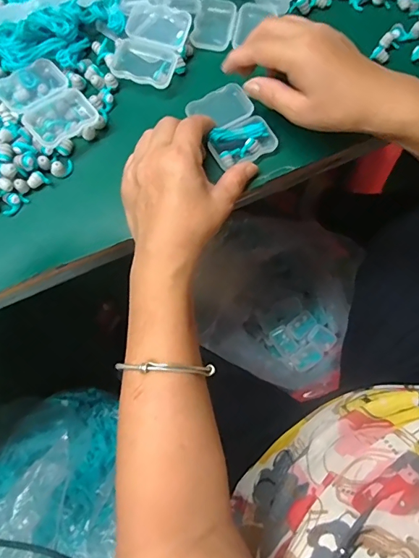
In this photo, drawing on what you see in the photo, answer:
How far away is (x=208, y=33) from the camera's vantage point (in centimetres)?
43.6

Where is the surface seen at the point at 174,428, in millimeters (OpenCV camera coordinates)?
(-22, 93, 258)

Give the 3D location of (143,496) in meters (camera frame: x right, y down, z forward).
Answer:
(-0.039, 0.129, 0.247)

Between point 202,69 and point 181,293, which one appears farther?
point 202,69

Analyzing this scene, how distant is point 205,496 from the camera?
0.26 metres

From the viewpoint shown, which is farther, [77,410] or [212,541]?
[77,410]

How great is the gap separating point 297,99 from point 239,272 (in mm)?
524

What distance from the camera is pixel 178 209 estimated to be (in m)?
0.30

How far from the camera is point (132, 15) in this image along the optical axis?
378mm

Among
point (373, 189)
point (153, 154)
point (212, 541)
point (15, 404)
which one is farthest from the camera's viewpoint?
point (15, 404)

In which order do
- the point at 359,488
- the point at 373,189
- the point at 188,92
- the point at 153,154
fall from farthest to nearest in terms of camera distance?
the point at 373,189
the point at 188,92
the point at 153,154
the point at 359,488

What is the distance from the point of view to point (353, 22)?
416 millimetres

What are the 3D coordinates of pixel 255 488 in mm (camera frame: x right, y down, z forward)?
(45, 201, 400)

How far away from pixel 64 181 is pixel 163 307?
160mm

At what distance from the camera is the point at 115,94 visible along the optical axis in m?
0.38

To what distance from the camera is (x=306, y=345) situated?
778 mm

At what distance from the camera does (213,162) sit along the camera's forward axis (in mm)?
361

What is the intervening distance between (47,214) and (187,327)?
0.539ft

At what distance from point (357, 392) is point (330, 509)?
16.6cm

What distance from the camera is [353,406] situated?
0.38 m

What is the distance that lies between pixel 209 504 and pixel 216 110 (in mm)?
316

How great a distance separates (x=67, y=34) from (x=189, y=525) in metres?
0.40

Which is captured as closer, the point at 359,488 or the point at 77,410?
the point at 359,488
